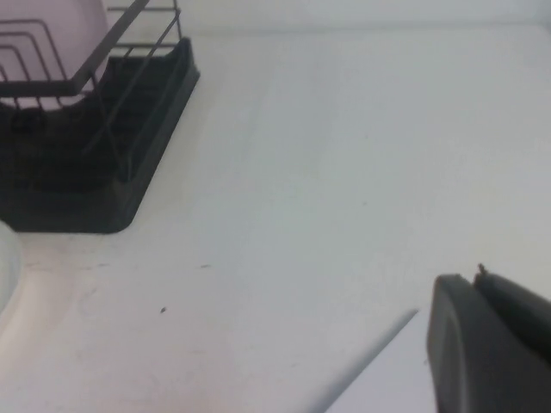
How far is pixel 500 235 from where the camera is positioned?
0.399m

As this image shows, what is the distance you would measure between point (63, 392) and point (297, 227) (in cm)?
20.5

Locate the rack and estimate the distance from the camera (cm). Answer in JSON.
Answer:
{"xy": [130, 172], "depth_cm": 44.6}

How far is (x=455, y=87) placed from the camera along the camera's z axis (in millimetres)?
589

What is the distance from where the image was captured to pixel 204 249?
0.408 m

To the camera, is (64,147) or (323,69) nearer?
(64,147)

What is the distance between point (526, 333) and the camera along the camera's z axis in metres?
0.091

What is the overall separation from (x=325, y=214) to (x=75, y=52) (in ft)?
0.931

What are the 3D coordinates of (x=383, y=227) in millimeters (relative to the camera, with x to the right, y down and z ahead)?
(91, 12, 414)

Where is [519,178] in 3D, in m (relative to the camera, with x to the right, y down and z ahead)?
(0.216, -0.029, 0.452)

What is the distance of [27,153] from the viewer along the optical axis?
0.442 m

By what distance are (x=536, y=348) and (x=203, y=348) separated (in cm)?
26.8

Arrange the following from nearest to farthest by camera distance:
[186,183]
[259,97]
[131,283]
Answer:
[131,283], [186,183], [259,97]

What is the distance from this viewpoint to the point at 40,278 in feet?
1.293

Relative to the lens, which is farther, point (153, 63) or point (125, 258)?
point (153, 63)

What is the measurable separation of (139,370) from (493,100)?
0.454 meters

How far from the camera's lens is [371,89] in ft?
1.962

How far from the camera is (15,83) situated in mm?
348
